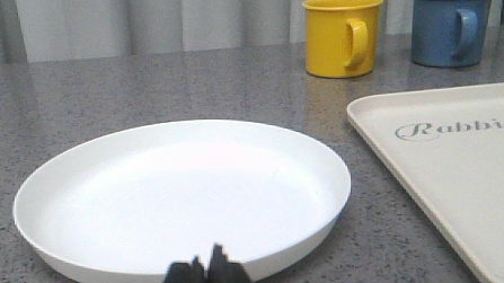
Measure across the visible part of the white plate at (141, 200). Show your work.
Real span ≈ 17.4 cm
Opposite edges: (18, 229), (349, 181)
Apparent span = √((349 - 18)² + (229 - 181)²) = 334 px
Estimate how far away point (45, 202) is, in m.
0.321
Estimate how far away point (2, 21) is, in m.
0.696
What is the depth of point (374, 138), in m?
0.393
